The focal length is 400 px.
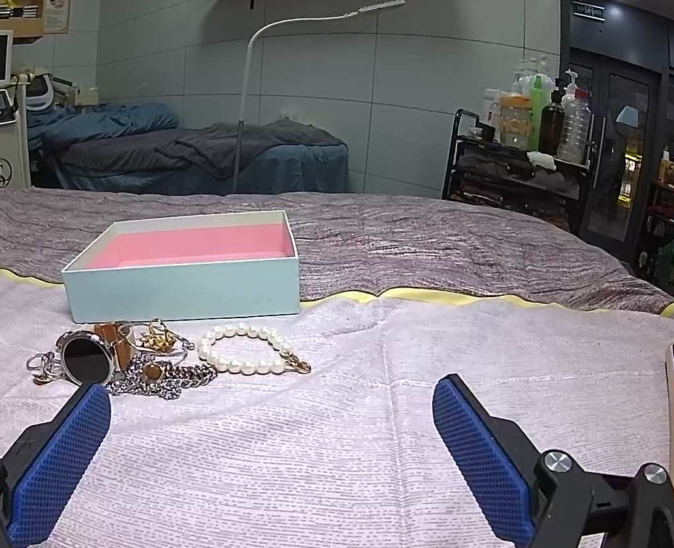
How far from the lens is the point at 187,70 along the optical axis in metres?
1.960

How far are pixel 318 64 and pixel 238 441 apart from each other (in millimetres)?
1714

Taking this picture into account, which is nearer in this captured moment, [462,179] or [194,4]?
[462,179]

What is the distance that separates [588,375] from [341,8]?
66.71 inches

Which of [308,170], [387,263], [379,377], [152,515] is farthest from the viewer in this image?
[308,170]

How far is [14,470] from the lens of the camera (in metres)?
0.054

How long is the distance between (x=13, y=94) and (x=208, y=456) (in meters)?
1.879

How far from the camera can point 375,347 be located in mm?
273

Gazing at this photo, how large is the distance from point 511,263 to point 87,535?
525 mm

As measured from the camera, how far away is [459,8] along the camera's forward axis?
1.217 meters

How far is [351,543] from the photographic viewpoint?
0.141 meters

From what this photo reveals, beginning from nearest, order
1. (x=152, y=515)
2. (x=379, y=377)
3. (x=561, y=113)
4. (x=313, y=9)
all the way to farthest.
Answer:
(x=152, y=515) < (x=379, y=377) < (x=561, y=113) < (x=313, y=9)

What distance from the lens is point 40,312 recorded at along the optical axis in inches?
11.51

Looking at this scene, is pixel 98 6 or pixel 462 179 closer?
pixel 462 179

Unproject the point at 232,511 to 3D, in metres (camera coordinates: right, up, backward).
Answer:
(-0.042, -0.106, -0.150)

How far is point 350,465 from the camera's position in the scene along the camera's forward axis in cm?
18.0

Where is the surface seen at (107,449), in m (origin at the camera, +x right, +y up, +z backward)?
(-0.116, -0.093, -0.169)

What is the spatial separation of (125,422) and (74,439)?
13.7cm

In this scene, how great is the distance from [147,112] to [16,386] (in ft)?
6.778

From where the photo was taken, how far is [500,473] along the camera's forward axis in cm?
7.3

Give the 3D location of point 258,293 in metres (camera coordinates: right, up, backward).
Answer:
(-0.061, -0.015, -0.309)

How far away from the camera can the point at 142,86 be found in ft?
7.174

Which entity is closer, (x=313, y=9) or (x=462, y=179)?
(x=462, y=179)
